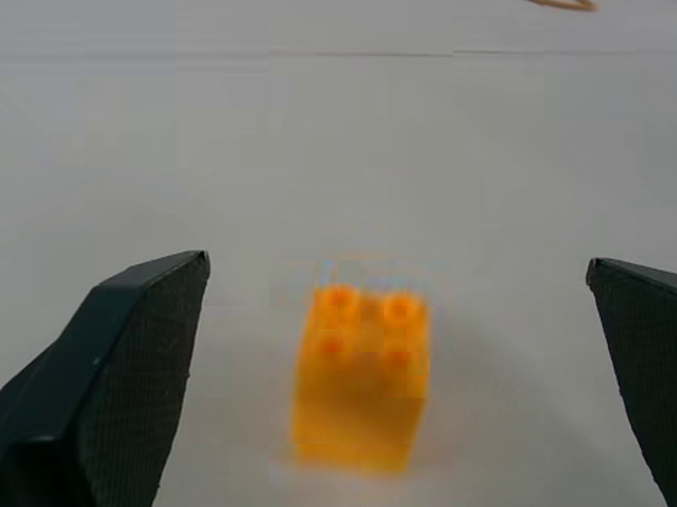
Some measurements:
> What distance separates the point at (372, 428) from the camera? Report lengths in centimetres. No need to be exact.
15
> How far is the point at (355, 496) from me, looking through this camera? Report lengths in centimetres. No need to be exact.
14
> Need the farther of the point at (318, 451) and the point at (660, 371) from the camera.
point at (318, 451)
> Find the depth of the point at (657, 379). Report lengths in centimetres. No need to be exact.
8
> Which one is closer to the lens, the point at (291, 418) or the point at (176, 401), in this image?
point at (176, 401)
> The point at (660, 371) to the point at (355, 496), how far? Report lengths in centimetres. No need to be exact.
8
